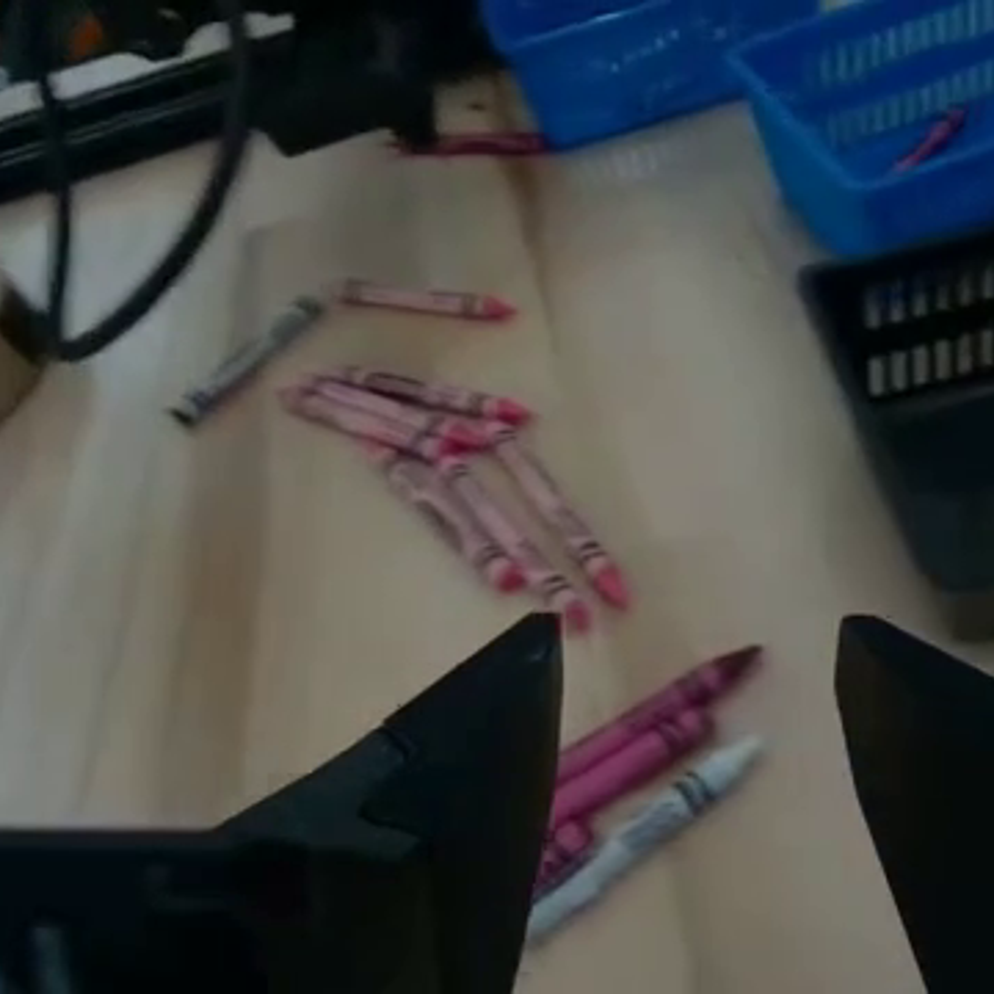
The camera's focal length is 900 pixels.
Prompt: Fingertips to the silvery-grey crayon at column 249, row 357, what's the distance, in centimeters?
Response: ~31.8 cm

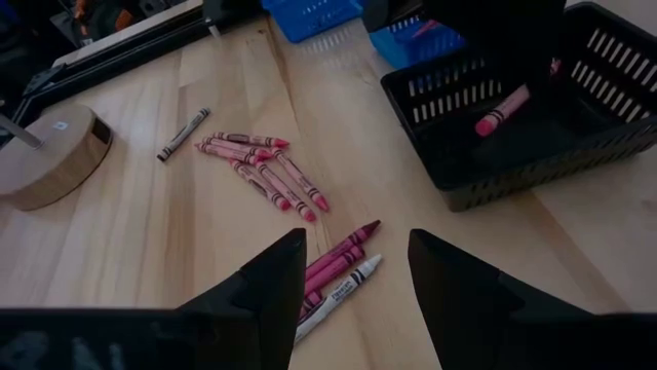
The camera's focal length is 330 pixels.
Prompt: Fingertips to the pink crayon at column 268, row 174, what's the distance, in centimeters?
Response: ~19.1 cm

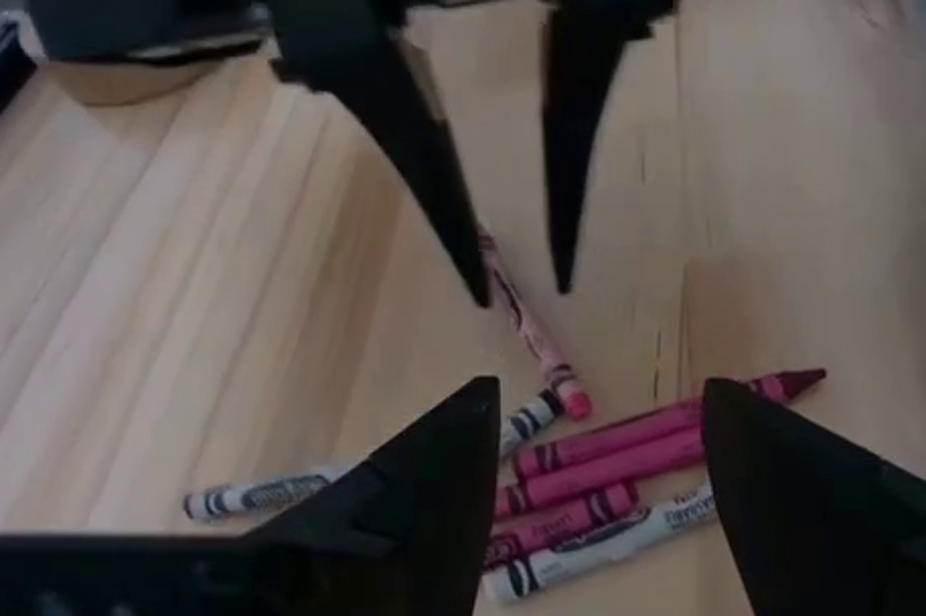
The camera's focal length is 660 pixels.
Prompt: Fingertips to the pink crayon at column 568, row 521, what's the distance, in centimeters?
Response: ~7.6 cm

